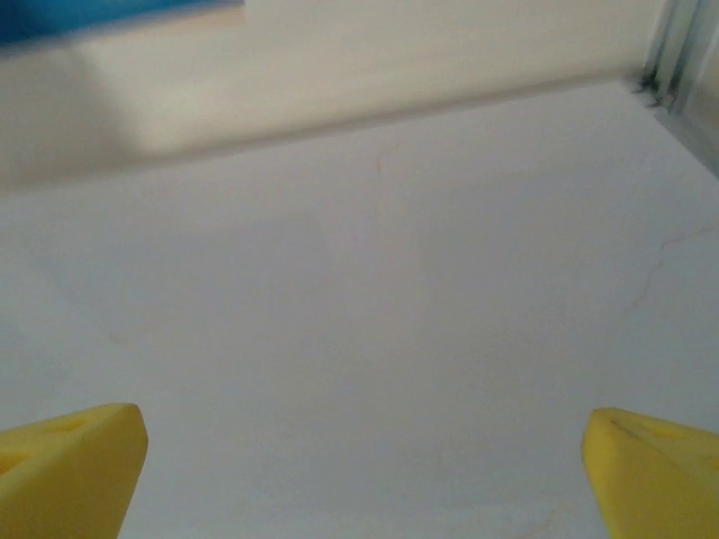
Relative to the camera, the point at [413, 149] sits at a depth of 0.406m.
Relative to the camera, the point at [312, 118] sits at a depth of 0.473m.
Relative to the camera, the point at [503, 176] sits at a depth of 0.359m.
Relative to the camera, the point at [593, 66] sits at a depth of 0.445m.
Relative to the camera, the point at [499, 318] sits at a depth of 0.270m.
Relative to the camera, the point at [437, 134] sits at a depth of 0.417m.
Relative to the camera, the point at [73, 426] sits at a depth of 0.080m.
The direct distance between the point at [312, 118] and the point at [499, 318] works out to 0.310m.
